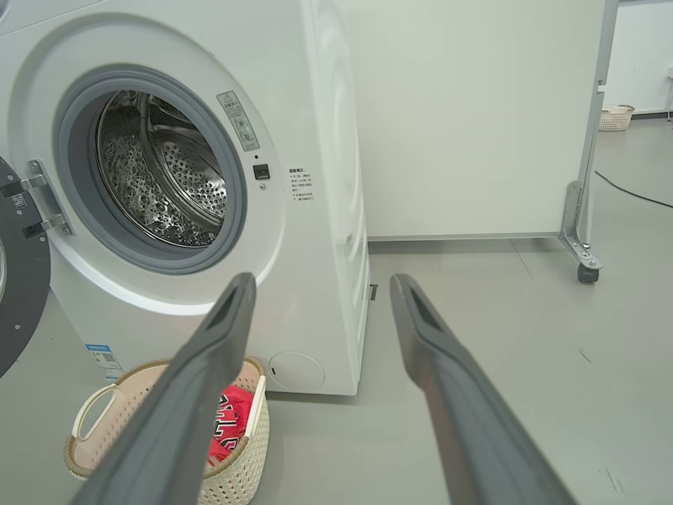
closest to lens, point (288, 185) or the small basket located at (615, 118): point (288, 185)
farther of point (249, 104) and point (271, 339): point (271, 339)
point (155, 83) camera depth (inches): 16.4
